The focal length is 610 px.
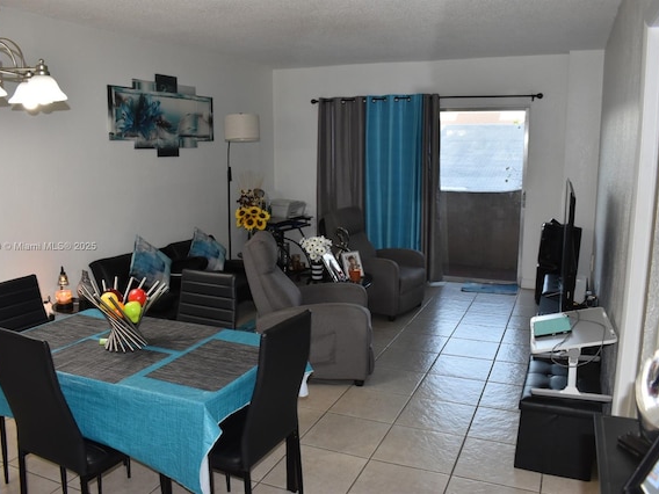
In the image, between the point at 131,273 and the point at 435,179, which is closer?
the point at 131,273

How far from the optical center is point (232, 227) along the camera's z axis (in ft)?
22.8

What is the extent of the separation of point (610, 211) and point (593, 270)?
1.62 meters

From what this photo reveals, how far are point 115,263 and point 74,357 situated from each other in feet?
7.64

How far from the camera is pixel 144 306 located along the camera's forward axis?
2.92m

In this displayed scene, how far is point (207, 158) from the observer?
639 cm

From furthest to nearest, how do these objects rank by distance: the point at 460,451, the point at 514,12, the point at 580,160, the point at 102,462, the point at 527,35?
the point at 580,160, the point at 527,35, the point at 514,12, the point at 460,451, the point at 102,462

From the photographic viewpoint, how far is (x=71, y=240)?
190 inches

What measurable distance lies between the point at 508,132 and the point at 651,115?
14.6ft

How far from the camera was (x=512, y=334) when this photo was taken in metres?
5.34

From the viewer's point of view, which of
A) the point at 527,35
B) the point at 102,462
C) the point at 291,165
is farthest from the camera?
the point at 291,165

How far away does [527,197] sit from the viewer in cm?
687

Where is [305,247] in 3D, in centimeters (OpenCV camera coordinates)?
(-20, 0, 526)

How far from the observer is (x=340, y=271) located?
5.34 metres

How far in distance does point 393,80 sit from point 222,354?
5156mm

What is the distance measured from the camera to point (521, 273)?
7.01 m

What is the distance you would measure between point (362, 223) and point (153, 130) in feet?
7.45

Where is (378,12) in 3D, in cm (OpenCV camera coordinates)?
(35, -168, 440)

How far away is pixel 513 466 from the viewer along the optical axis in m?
3.17

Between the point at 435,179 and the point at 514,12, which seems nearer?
the point at 514,12

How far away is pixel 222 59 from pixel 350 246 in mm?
2457

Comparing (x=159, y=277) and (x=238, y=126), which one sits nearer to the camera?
(x=159, y=277)

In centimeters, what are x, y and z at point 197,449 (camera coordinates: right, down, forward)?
(-49, 75, 226)
